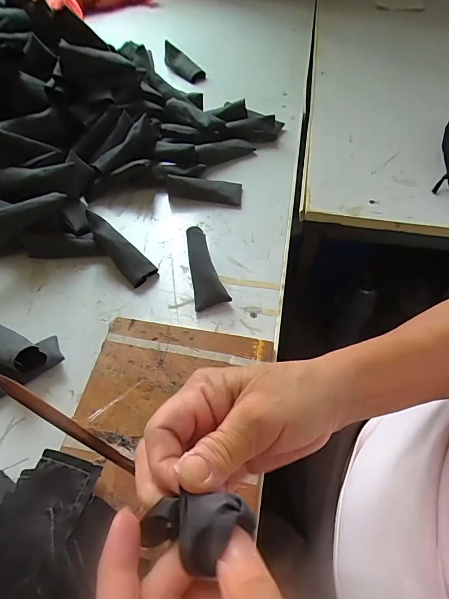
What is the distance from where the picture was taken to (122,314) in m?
0.422

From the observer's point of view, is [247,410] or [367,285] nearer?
[247,410]

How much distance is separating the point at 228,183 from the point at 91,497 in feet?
1.382

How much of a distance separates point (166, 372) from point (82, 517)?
0.138 meters

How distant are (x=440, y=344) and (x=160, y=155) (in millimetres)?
453

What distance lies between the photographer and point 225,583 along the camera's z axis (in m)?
0.138

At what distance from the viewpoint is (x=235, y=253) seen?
474mm

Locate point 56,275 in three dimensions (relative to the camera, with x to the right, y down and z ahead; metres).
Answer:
(-0.209, -0.030, 0.458)

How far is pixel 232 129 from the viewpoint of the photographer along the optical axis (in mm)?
577

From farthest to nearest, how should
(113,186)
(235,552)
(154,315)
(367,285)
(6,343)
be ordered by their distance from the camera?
1. (367,285)
2. (113,186)
3. (154,315)
4. (6,343)
5. (235,552)

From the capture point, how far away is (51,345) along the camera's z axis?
1.295ft

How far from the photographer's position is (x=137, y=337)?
394 mm

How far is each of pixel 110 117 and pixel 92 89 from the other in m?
0.051

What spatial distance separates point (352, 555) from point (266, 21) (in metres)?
0.870

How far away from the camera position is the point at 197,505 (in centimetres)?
16.0

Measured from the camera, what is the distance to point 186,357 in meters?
0.380

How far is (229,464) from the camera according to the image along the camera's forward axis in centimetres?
17.6

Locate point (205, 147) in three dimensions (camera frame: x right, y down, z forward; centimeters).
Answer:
(-2.8, -22.4, 54.5)

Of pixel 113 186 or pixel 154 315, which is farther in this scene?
pixel 113 186

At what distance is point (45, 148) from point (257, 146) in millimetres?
311

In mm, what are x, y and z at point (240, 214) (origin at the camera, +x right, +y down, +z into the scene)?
(22, -119, 516)

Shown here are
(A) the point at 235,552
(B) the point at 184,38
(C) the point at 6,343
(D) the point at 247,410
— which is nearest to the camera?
(A) the point at 235,552

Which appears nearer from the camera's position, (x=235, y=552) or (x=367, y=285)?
(x=235, y=552)
